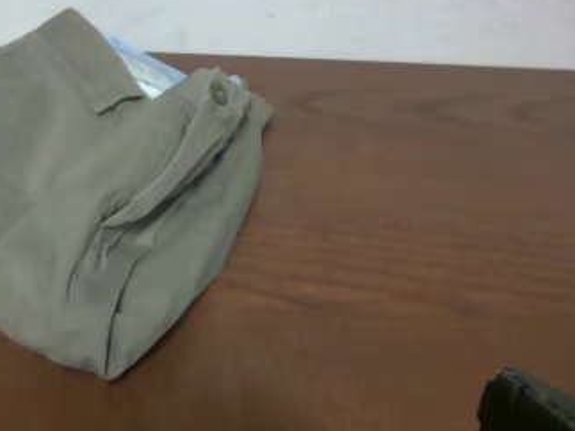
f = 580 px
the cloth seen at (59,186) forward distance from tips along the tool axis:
24.7 centimetres
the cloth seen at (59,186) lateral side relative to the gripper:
left
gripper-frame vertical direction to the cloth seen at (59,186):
down
